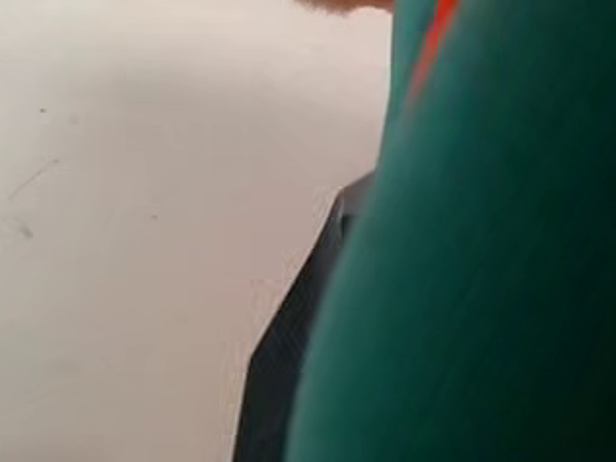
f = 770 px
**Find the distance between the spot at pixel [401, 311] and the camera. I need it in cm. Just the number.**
6.6

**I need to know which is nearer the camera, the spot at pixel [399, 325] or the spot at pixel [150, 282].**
spot at pixel [399, 325]

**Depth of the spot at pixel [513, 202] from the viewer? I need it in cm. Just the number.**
5.9

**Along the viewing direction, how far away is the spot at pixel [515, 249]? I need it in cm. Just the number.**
5.9

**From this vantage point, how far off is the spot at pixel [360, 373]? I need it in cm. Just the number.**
6.9

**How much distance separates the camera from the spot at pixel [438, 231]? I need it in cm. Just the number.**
6.3

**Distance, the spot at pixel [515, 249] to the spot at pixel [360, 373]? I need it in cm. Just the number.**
1.9

